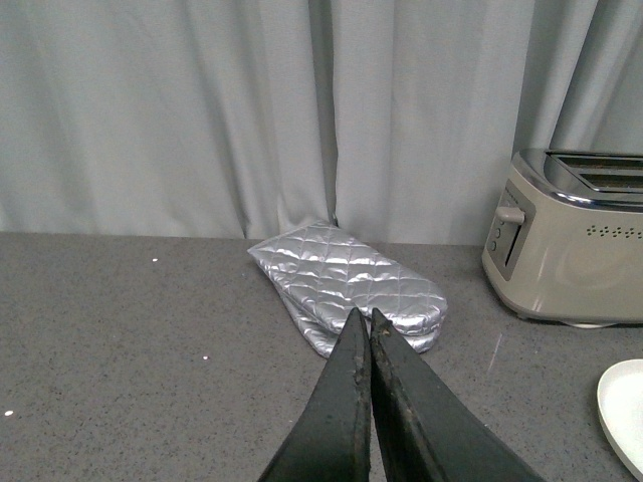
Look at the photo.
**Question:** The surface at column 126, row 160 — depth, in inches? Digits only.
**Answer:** 24.0

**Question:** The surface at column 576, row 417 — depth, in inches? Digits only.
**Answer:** 16.1

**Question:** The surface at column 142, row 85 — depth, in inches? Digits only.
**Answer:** 21.6

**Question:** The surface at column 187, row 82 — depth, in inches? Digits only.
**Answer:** 21.4

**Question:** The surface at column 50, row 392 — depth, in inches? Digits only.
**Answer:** 16.2

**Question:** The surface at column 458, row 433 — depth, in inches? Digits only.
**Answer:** 2.4

